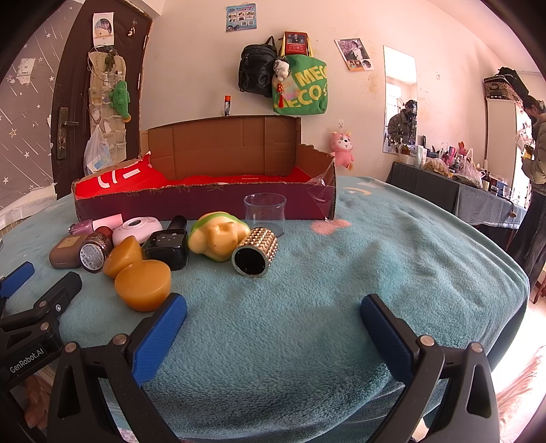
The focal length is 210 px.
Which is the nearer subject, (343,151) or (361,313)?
(361,313)

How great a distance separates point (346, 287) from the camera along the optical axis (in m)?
0.129

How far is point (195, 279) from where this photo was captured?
13.2cm

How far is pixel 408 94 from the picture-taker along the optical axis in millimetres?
1039

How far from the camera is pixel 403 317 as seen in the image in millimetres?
97

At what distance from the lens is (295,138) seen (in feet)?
1.389

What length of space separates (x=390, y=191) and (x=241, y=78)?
110.8 centimetres

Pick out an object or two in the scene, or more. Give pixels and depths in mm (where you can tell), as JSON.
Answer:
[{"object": "cardboard box", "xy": [205, 201], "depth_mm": 212}, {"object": "clear cup", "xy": [264, 211]}]

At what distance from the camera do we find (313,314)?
10.8 centimetres

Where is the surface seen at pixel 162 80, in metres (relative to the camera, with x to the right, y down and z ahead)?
(-0.787, -1.106, 1.015)

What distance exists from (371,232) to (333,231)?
1.79 inches

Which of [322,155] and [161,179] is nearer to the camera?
[322,155]

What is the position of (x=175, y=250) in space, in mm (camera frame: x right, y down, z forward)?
(-70, 10, 138)

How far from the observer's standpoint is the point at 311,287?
0.421 ft

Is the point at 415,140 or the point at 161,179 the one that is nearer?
the point at 161,179

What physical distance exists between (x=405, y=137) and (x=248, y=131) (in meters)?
1.388

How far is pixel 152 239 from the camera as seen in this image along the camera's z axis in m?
0.145

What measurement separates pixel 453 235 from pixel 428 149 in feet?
4.740
